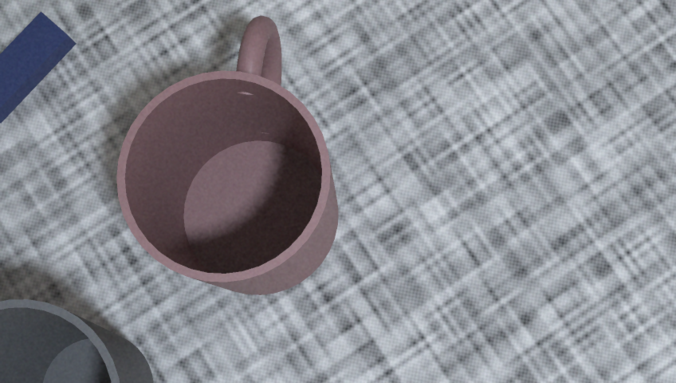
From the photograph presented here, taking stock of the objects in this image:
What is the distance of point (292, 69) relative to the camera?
440mm

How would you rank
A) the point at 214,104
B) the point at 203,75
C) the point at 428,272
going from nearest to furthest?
the point at 203,75 < the point at 214,104 < the point at 428,272

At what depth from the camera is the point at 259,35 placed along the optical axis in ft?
1.133

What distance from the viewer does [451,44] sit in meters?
0.440

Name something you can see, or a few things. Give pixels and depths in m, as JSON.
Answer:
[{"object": "mug", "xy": [231, 175], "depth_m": 0.429}]

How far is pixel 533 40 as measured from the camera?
0.439 metres

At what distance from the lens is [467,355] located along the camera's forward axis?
417mm

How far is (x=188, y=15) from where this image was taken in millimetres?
446

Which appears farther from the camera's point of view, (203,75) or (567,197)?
(567,197)

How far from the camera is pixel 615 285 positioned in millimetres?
420

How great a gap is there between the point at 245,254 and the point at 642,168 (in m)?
0.195

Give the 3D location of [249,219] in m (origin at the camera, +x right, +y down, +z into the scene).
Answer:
(-0.042, 0.013, 0.425)

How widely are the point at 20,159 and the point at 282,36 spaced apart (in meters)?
0.142

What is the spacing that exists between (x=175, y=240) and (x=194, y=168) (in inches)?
1.82

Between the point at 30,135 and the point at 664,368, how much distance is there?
323 mm

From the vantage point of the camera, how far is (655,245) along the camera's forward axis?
42.2 centimetres

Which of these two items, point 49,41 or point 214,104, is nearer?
point 214,104

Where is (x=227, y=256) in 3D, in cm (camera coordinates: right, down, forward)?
(-5.2, 3.1, 42.3)
